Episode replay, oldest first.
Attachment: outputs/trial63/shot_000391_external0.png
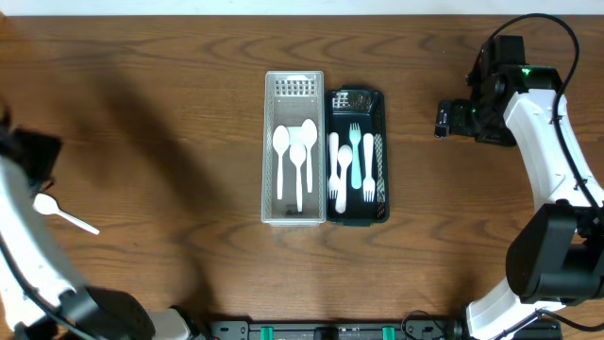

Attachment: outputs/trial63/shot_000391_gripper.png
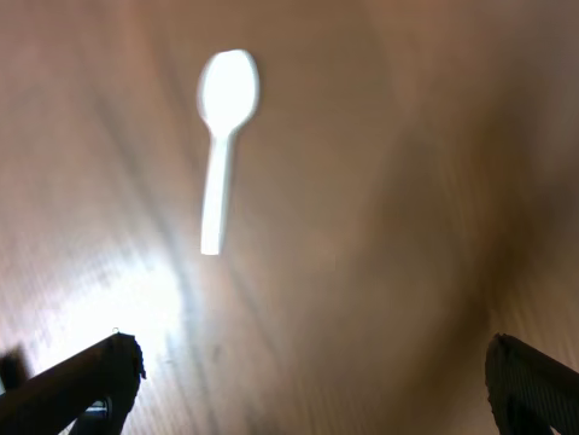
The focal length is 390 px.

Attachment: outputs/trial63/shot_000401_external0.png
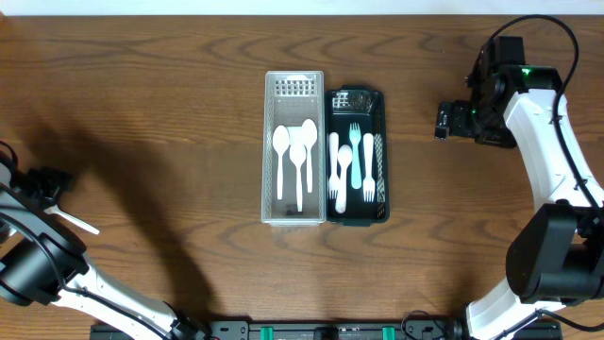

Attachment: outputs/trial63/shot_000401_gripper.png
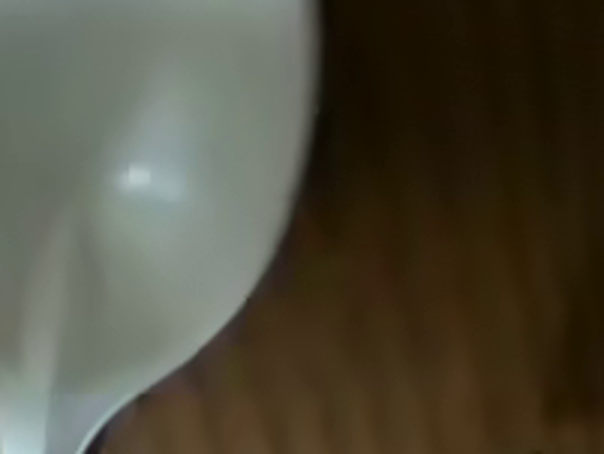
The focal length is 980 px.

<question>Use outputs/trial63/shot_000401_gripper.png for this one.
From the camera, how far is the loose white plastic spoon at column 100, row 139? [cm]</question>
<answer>9</answer>
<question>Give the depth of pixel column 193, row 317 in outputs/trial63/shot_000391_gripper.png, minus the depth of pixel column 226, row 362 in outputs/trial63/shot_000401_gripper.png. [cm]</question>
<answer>23</answer>
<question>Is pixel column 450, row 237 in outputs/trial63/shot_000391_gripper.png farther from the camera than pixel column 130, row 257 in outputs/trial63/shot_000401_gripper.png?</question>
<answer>yes</answer>
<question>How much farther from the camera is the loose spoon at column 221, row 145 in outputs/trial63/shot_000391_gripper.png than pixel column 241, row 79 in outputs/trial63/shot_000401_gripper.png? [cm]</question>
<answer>25</answer>
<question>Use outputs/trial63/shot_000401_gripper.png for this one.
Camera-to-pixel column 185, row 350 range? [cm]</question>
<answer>10</answer>
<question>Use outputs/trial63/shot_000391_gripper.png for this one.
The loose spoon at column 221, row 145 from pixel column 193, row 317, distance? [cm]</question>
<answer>15</answer>
